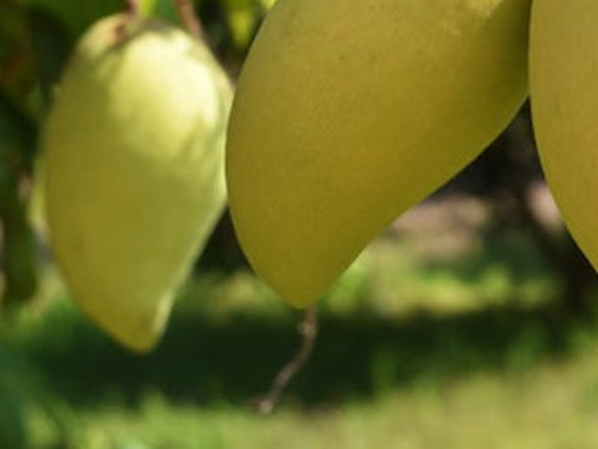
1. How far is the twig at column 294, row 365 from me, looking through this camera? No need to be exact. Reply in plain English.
Maybe 75 centimetres.
